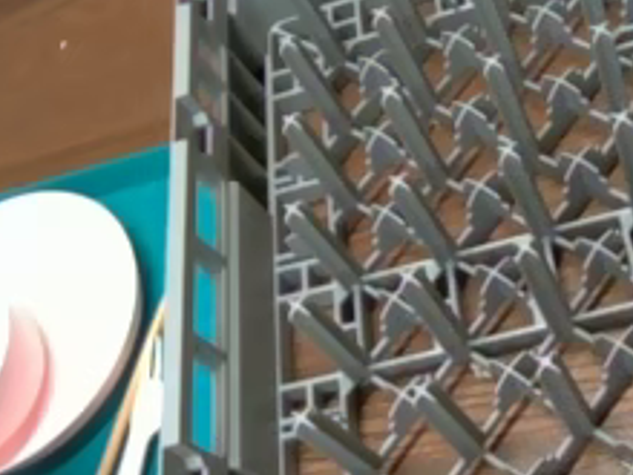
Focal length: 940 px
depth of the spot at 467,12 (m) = 0.57
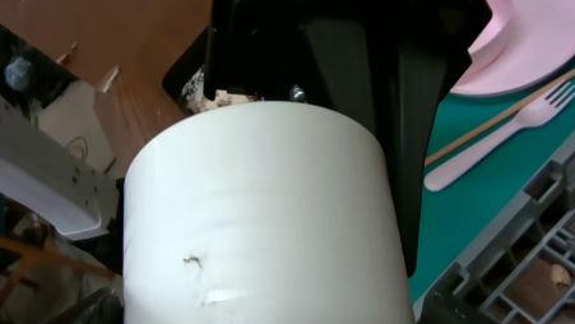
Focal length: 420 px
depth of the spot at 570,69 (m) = 0.41
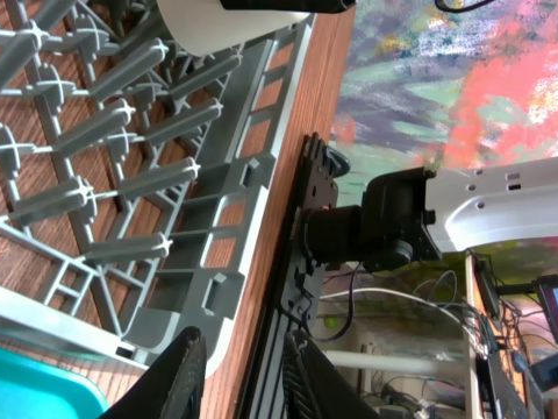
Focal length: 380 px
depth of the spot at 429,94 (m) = 0.92
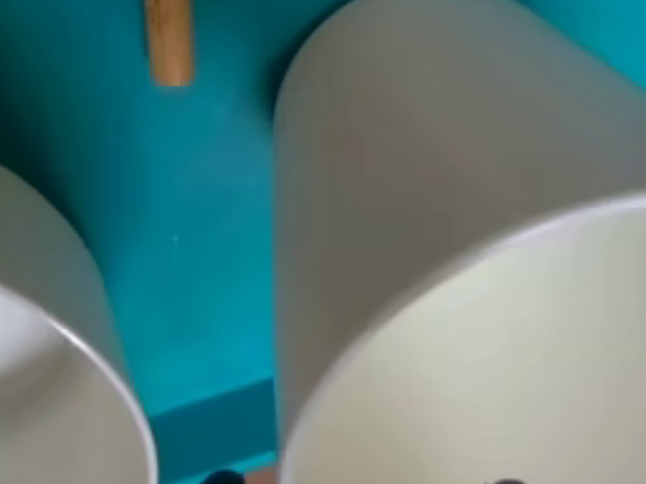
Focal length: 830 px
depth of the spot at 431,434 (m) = 0.13
